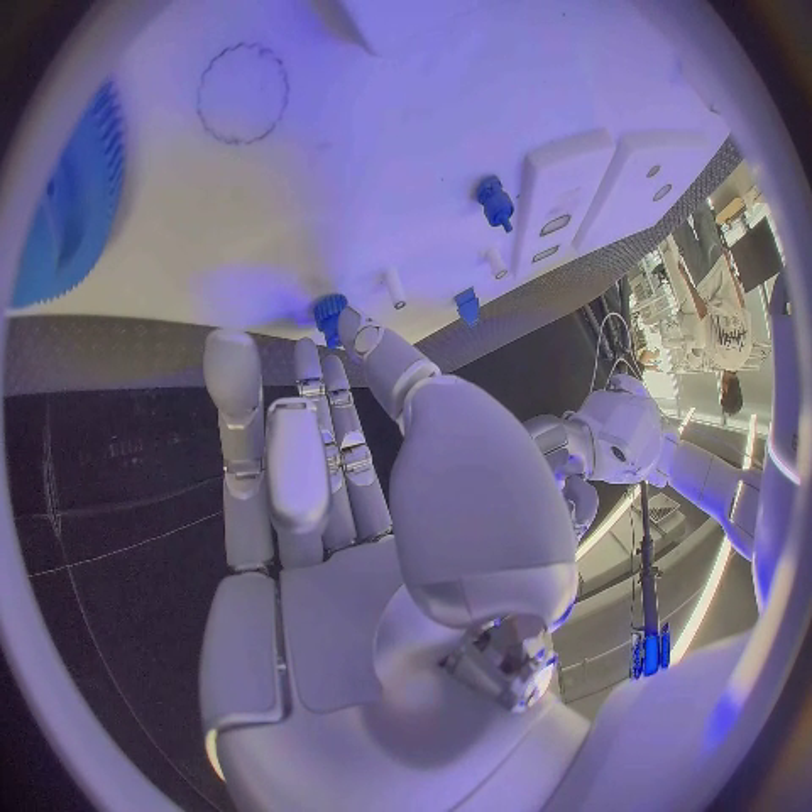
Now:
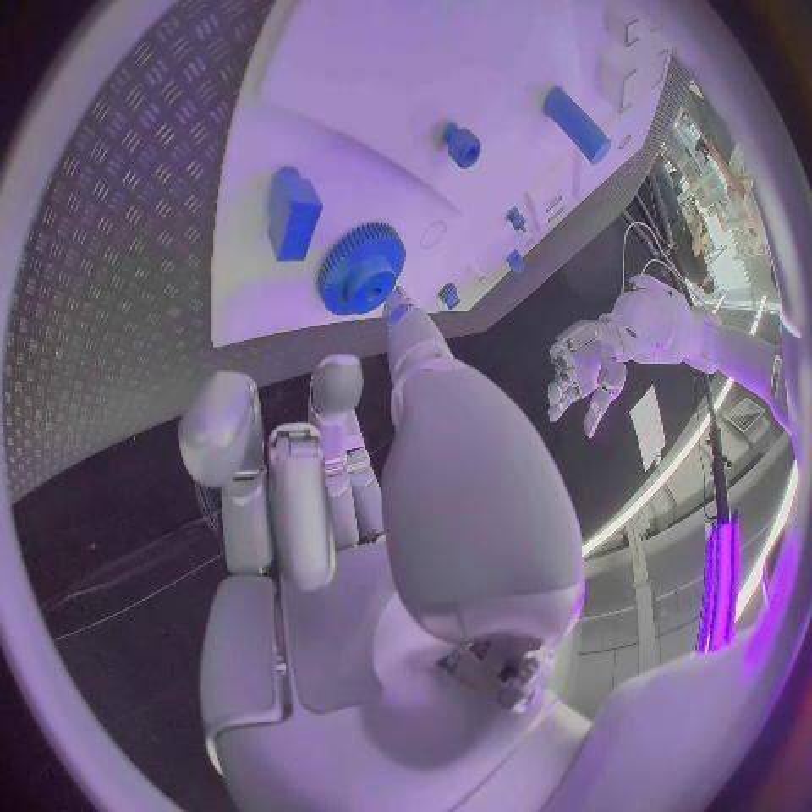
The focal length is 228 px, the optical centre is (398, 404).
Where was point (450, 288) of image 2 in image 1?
[338, 304]
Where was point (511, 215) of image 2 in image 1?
[489, 190]
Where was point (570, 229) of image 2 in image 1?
[541, 296]
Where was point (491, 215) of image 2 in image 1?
[447, 156]
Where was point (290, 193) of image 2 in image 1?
moved
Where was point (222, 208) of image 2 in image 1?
moved
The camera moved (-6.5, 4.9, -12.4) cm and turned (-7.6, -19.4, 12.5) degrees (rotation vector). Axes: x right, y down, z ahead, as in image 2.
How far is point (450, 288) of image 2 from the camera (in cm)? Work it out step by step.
Match in image 1: (338, 304)
Lens distortion: too large to triangulate
Estimated depth ≈ 25.1 cm
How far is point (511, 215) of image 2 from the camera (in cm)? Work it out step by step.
Match in image 1: (489, 190)
Lens distortion: too large to triangulate
Estimated depth ≈ 18.2 cm
